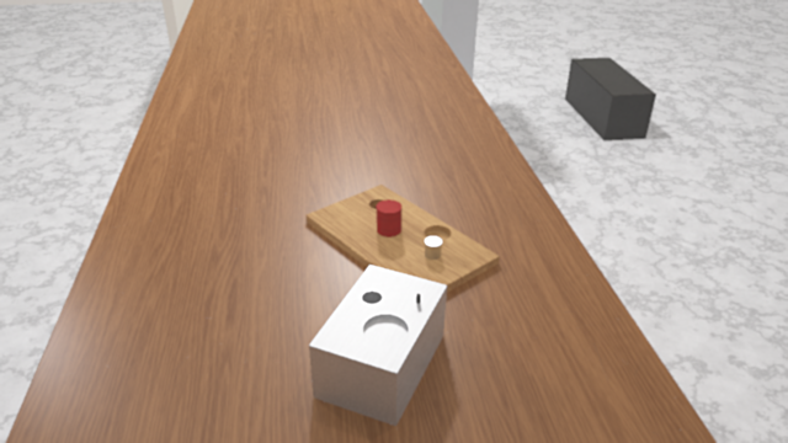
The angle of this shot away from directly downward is 57 deg.
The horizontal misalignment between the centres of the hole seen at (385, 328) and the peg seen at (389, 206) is 8 in.
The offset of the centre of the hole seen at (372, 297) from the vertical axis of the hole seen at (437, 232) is 7 in.
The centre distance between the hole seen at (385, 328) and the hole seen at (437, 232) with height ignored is 8 in.
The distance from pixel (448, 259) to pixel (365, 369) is 8 in.
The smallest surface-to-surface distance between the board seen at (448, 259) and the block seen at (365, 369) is 1 in.
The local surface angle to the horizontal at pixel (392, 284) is 0 deg.
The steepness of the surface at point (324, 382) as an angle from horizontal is 90 deg.
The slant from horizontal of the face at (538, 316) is 0 deg.
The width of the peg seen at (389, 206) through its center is 1 in.
